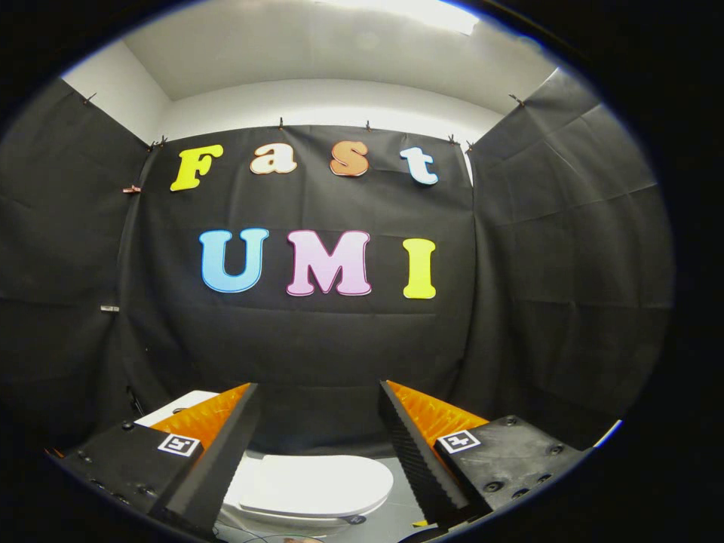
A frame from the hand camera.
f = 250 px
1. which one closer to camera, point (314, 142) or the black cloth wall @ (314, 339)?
black cloth wall @ (314, 339)
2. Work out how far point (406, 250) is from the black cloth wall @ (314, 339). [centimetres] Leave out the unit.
64.1
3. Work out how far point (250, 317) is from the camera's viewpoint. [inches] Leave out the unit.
36.9
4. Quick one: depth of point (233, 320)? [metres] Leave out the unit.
0.915
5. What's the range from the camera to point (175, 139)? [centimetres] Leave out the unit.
115.6
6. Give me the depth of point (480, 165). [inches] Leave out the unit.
54.5
